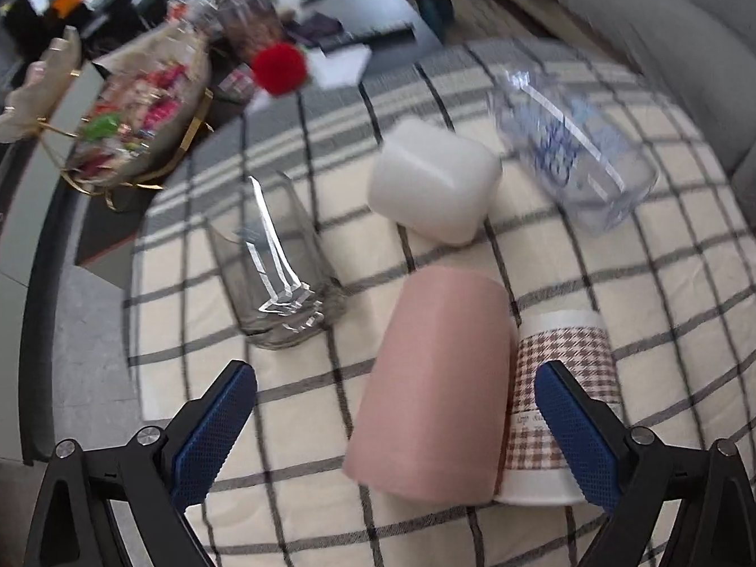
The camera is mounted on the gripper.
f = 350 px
farther of the houndstooth paper cup seen at (x=587, y=354) and the snack basket: the snack basket
grip width for the white cup seen at (x=433, y=180): 73 mm
more distant: the pink cup seen at (x=439, y=380) or the white cup seen at (x=433, y=180): the white cup
depth reading for the checked tablecloth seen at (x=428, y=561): 154 mm
